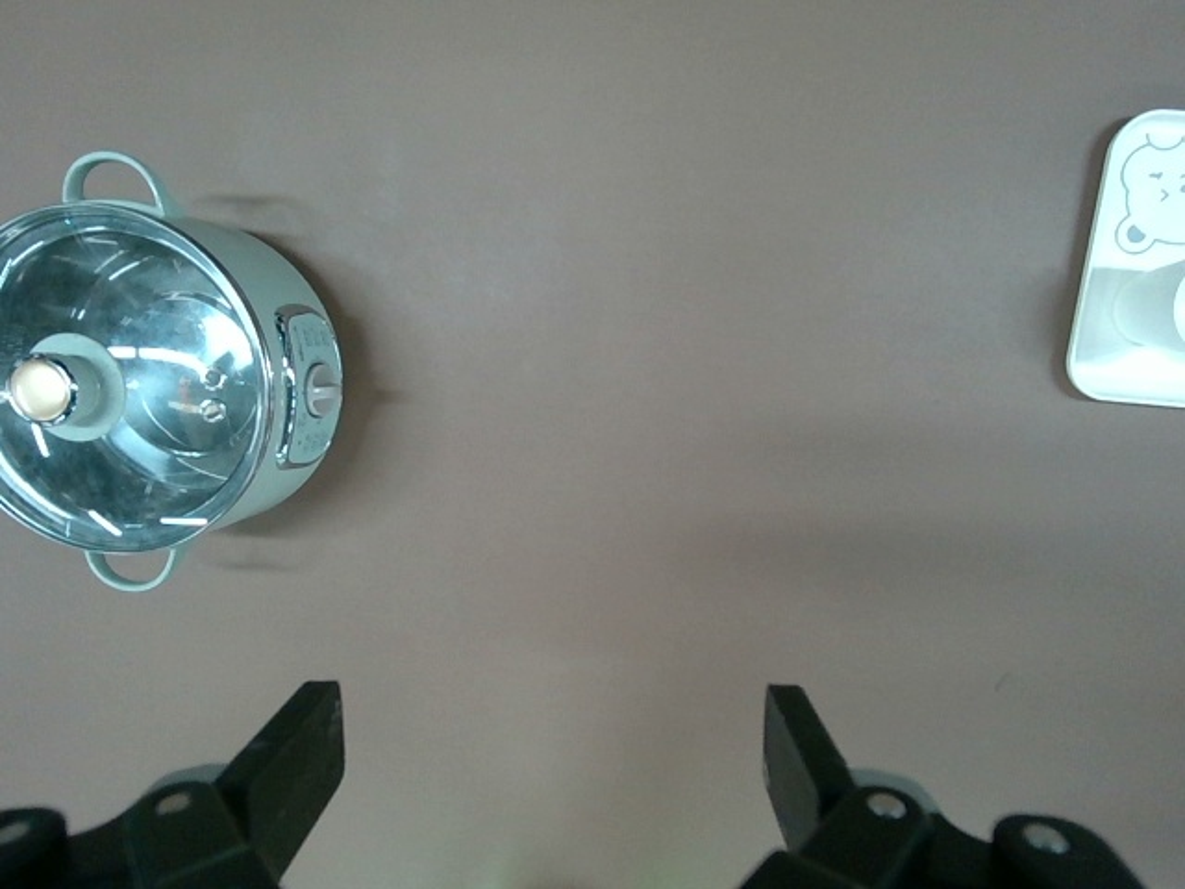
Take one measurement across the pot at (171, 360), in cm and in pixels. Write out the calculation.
True size ~ 25.8 cm
Opposite edges: (31, 528), (239, 233)
Size in the image = sqrt((239 - 31)**2 + (528 - 233)**2) = 361 px
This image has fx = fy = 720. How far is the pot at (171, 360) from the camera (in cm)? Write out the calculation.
Distance from the camera = focal length * true size / size in the image = 720 * 25.8 / 361 = 51.5 cm
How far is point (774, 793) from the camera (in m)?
0.142
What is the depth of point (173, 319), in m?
0.558
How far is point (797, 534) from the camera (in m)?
0.617
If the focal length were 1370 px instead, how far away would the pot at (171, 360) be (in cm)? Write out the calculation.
Distance from the camera = focal length * true size / size in the image = 1370 * 25.8 / 361 = 97.9 cm
